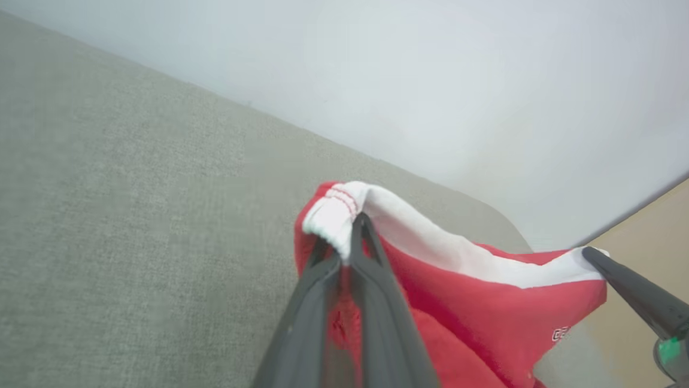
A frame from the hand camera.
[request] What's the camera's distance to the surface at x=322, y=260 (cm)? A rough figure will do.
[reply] 9cm
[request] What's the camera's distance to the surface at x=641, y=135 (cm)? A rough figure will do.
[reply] 80cm
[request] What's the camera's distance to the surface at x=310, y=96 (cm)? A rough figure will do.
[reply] 56cm
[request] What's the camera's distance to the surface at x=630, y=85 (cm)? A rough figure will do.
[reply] 69cm
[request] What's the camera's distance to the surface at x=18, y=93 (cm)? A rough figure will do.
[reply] 20cm
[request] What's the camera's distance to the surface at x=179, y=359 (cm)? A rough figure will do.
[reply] 14cm
